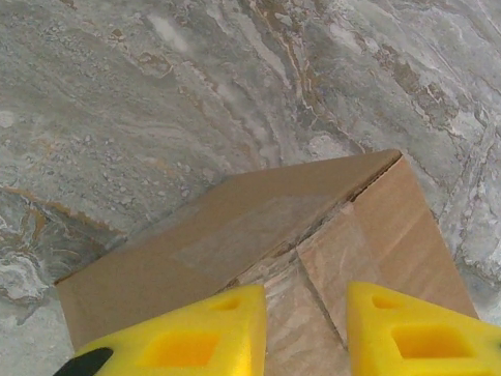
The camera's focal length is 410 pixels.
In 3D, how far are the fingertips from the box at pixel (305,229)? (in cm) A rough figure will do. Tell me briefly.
The fingertips are 4 cm from the box at pixel (305,229).
